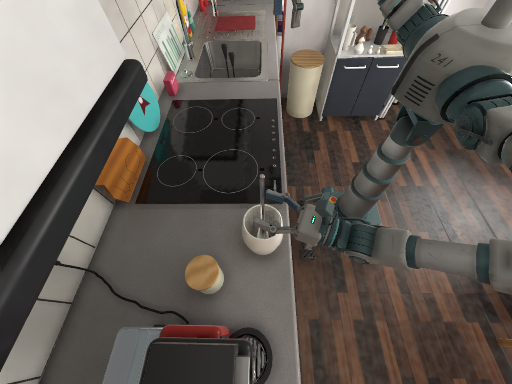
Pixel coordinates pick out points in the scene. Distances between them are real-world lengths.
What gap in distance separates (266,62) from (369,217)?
1.081 metres

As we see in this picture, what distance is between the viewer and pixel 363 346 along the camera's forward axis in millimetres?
1249

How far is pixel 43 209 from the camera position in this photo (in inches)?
7.08

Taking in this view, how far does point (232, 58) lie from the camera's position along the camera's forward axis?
1.274 metres

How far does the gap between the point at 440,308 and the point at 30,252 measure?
190.2 centimetres

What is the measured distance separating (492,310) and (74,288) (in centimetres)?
215.6

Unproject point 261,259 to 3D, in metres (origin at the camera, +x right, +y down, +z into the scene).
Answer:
(0.016, 0.202, 0.639)

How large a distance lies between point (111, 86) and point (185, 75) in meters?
1.052

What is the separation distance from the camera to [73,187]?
202 millimetres

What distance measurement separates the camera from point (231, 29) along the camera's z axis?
4.858 feet

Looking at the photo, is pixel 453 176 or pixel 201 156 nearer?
pixel 201 156

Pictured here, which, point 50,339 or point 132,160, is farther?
point 132,160

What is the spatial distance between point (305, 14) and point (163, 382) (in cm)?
245.1

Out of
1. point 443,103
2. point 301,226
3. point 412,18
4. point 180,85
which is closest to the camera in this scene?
point 301,226

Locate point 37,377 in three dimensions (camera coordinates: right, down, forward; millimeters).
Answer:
(-515, 437, 503)

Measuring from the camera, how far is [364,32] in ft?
5.802

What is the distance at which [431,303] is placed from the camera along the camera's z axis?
1.354 meters

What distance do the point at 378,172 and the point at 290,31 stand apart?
175.5cm

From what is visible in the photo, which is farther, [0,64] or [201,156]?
[201,156]

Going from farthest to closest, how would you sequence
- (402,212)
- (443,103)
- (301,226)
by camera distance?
(402,212)
(443,103)
(301,226)

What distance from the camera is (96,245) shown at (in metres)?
0.688

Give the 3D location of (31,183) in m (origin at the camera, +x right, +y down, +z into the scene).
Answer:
(-0.184, -0.007, 0.174)

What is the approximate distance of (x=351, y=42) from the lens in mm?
1872
